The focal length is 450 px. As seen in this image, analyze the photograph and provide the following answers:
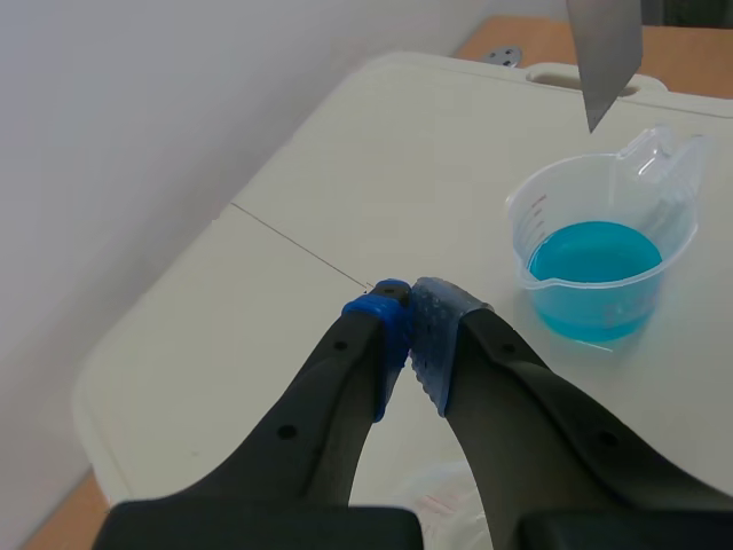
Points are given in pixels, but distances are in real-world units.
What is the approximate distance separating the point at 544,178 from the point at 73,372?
645mm

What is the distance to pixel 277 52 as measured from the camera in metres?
0.63

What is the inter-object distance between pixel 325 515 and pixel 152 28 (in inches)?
24.63

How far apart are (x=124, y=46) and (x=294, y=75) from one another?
0.23 meters

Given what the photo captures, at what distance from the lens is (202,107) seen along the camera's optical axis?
1.935 feet

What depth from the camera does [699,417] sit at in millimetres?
242

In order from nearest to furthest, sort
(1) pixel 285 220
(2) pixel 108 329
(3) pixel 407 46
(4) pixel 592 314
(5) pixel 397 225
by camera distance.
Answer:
(4) pixel 592 314, (5) pixel 397 225, (1) pixel 285 220, (2) pixel 108 329, (3) pixel 407 46

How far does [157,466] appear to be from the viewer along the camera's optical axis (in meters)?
0.37

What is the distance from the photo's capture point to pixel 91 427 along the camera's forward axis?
1.380 feet

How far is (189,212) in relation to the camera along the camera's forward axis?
0.64 m

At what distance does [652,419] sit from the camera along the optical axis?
0.25 metres

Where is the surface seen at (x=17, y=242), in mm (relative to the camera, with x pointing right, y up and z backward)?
(-403, 47, -509)

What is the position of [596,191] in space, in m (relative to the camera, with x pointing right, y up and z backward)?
(0.138, 0.056, -0.273)

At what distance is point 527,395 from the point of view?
2.41 inches

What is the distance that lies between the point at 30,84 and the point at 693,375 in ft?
2.07

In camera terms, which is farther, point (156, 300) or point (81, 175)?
point (81, 175)

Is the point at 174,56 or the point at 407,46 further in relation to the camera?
the point at 407,46

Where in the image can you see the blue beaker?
(596, 276)
